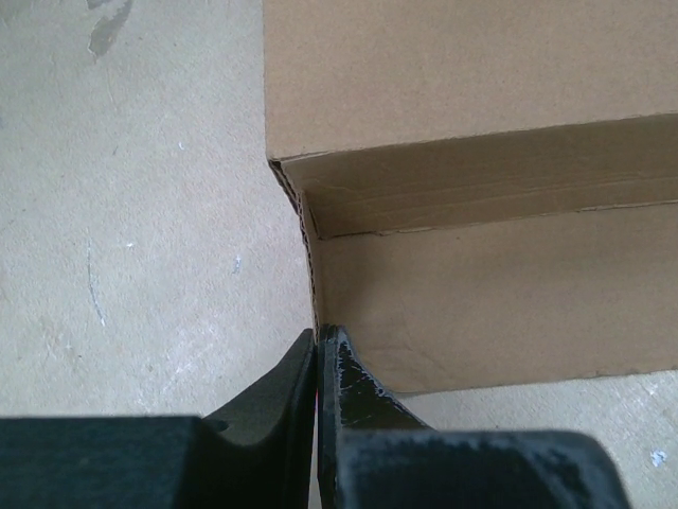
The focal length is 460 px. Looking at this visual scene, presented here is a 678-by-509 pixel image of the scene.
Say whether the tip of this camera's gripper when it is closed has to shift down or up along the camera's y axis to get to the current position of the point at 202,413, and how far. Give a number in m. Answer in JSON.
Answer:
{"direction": "down", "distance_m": 0.030}

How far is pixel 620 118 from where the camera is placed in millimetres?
110

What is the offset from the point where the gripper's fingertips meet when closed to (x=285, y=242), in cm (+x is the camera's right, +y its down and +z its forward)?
(-1.6, -3.0, 2.6)

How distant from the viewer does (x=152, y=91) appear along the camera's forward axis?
20.2 cm

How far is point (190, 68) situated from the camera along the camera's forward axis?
0.665ft

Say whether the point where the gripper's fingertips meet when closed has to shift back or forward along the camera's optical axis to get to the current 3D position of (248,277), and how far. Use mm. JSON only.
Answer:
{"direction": "forward", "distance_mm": 24}

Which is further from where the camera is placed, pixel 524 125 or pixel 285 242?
pixel 285 242

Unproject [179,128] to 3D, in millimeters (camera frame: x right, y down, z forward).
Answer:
(-67, -53, 194)

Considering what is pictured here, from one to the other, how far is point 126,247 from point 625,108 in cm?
17.4

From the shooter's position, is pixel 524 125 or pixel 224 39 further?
pixel 224 39

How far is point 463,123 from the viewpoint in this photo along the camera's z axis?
11.3 cm

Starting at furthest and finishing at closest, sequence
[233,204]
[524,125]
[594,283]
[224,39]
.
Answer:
1. [224,39]
2. [233,204]
3. [594,283]
4. [524,125]

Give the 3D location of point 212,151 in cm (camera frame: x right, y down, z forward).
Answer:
(-5.2, -4.2, 18.9)

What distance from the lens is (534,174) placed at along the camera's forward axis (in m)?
0.13

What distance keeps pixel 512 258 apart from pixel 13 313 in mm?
191

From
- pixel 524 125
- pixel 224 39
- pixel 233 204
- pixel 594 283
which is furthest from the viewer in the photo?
pixel 224 39

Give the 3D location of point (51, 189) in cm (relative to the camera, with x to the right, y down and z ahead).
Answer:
(-12.1, -2.8, 19.4)

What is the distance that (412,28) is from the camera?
0.12m

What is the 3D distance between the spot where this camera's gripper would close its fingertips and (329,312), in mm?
16

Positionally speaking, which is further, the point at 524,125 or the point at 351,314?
the point at 351,314

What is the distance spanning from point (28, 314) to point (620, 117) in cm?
21.1

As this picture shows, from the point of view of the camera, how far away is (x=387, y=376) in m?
0.15

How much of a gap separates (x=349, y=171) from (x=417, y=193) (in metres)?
0.03

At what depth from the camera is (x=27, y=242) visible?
0.619 feet

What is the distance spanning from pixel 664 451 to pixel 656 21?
0.410 ft

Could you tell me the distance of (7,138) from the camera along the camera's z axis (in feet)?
0.67

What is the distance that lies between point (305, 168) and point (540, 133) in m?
0.06
